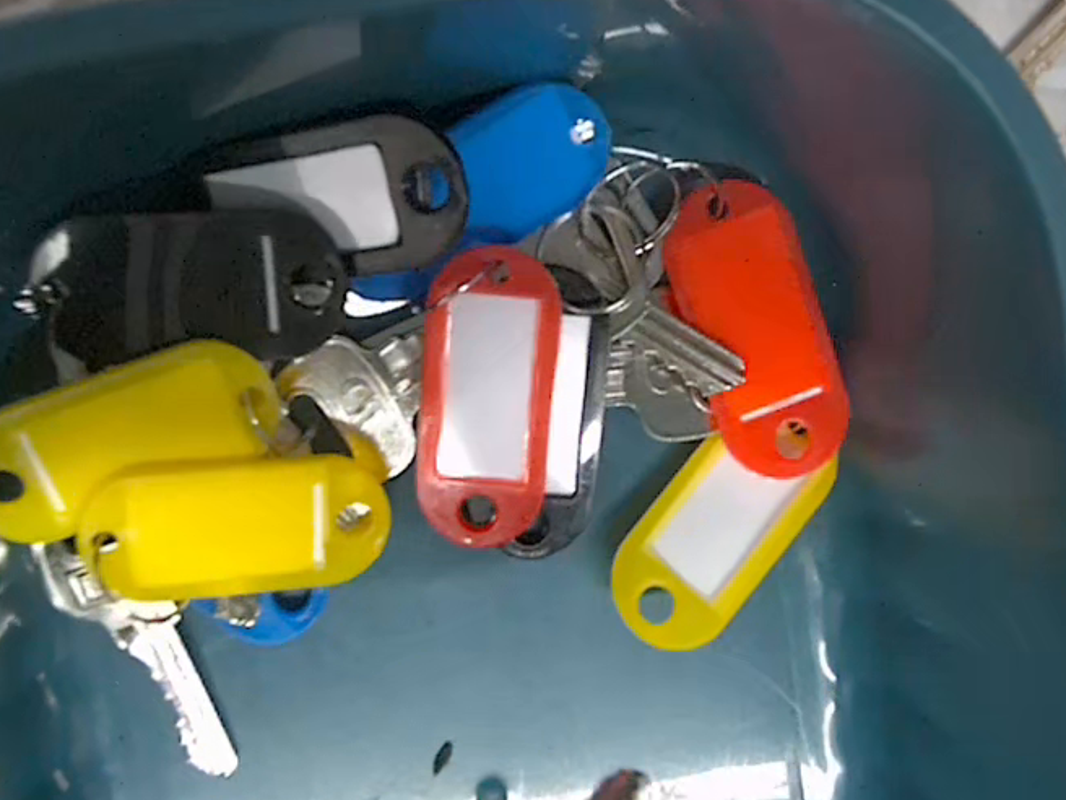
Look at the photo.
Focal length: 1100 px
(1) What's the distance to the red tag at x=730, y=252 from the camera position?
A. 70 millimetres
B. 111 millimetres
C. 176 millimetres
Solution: C. 176 millimetres
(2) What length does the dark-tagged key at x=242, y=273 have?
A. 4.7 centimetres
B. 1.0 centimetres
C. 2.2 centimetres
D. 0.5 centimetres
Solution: A. 4.7 centimetres
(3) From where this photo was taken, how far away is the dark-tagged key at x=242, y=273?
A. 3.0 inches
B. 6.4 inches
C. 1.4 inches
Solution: B. 6.4 inches
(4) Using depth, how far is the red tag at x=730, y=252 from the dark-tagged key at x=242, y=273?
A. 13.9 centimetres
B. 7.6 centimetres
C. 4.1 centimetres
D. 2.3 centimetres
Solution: B. 7.6 centimetres
